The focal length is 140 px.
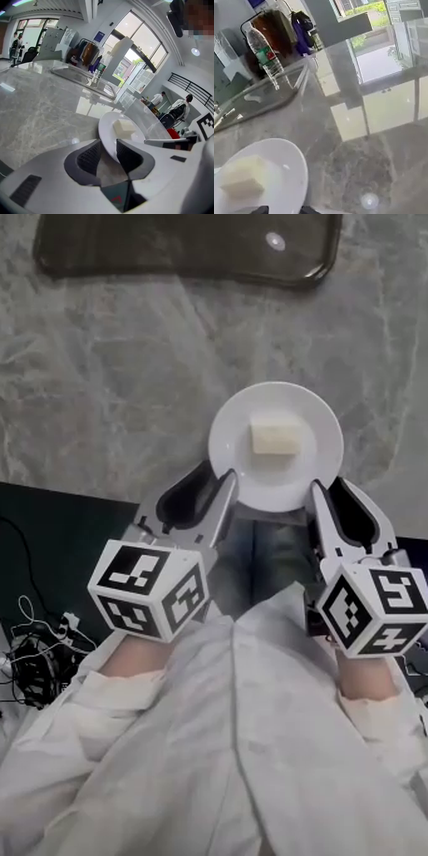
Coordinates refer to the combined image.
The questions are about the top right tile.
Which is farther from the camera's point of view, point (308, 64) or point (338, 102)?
point (308, 64)

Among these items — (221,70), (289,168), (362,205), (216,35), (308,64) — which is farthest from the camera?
(221,70)

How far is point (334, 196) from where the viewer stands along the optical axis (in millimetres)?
103

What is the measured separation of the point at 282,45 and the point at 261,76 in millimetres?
800

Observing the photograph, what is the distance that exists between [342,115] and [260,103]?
0.252m

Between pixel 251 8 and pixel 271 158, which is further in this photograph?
pixel 251 8

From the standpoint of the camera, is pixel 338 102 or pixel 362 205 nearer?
pixel 362 205

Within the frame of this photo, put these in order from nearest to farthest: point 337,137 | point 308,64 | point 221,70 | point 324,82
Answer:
1. point 337,137
2. point 324,82
3. point 308,64
4. point 221,70

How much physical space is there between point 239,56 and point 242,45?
32.6 cm

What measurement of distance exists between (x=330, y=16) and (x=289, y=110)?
167.0 cm

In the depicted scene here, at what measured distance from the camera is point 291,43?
2647 mm

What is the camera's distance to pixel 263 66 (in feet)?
1.656

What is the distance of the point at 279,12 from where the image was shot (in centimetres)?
236.7

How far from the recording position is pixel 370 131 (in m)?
0.154

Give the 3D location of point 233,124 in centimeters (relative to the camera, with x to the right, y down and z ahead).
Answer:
(-22.7, 4.0, 31.9)

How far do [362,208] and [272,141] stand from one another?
12.5 cm

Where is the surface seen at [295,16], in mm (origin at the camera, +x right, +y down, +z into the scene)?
(-387, -1716, 2502)

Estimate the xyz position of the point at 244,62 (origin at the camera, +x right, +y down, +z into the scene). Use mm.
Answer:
(-1483, -970, 2573)

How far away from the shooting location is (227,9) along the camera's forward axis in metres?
2.381

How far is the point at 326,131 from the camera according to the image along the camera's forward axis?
0.578 ft

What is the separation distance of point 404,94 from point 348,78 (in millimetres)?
117

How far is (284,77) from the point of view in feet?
1.537

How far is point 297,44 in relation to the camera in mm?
2713
